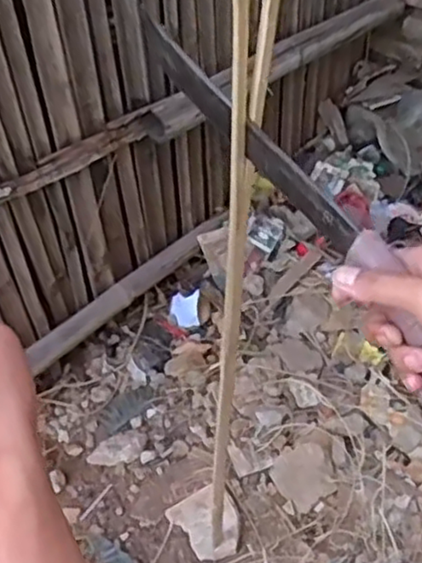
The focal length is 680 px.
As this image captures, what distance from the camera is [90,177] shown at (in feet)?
3.716

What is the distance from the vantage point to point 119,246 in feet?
4.166

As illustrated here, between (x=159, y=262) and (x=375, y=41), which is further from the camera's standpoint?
(x=375, y=41)

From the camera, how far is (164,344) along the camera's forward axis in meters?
1.302

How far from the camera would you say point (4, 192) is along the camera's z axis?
1000mm

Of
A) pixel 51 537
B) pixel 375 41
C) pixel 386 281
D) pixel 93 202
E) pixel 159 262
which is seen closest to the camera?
pixel 51 537

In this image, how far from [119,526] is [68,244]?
18.38 inches

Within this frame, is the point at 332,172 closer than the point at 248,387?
No

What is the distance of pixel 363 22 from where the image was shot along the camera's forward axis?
150.1 cm

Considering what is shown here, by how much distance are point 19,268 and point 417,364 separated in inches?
32.54

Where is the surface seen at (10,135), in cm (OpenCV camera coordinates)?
(-28.4, -20.8, 99.3)

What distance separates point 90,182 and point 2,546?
0.872 meters

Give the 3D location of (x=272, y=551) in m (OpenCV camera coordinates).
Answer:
(0.092, 0.403, 0.996)

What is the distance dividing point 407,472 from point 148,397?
46.5 cm

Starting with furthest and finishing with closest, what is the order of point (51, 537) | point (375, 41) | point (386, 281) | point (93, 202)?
1. point (375, 41)
2. point (93, 202)
3. point (386, 281)
4. point (51, 537)

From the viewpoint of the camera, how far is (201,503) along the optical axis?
1.046 meters

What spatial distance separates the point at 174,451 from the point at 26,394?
781 millimetres

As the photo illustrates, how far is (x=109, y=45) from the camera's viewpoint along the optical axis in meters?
1.067

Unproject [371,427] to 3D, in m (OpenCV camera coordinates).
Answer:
(0.267, 0.244, 1.108)

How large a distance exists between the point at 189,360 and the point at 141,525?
1.079ft

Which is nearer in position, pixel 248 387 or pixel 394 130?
pixel 248 387

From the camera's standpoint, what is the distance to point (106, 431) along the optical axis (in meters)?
1.185

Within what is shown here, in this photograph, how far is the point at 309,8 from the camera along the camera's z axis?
141.5 centimetres
